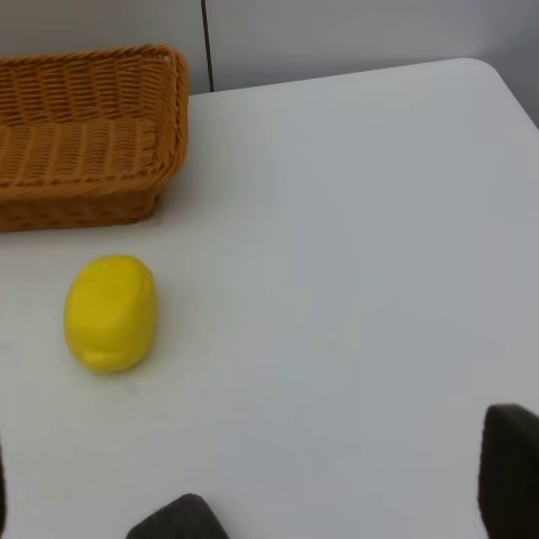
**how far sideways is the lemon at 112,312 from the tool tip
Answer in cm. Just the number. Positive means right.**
-6.8

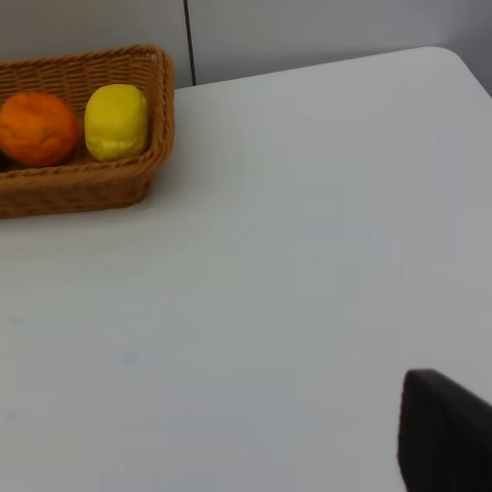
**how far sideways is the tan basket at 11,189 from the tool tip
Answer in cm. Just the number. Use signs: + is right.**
-12.5

